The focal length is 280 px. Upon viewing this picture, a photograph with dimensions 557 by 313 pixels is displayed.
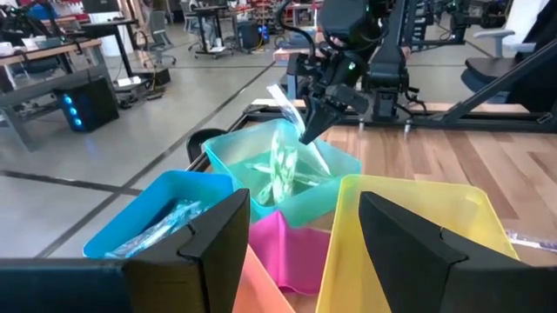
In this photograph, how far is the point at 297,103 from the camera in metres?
0.874

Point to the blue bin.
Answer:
[157,216]

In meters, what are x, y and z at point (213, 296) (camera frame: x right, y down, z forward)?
(-0.016, 0.032, 0.065)

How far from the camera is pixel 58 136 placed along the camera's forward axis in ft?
10.055

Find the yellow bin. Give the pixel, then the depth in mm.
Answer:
[444, 205], 404 mm

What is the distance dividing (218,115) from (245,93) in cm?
72.4

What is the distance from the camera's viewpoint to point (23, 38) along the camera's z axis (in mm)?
2890

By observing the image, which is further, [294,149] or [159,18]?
[159,18]

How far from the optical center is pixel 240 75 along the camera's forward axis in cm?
460.2

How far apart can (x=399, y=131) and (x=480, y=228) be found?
352 mm

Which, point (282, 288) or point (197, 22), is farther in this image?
point (197, 22)

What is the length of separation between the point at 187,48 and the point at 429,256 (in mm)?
6896

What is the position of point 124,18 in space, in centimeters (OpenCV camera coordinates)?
(-215.8, -195.0, 387.6)

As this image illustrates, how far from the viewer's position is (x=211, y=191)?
46.3cm

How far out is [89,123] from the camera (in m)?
3.122

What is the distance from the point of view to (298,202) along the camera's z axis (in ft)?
1.310

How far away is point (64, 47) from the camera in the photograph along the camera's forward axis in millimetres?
2879

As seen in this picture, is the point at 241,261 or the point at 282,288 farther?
the point at 282,288

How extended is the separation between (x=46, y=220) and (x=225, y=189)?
2.035 meters
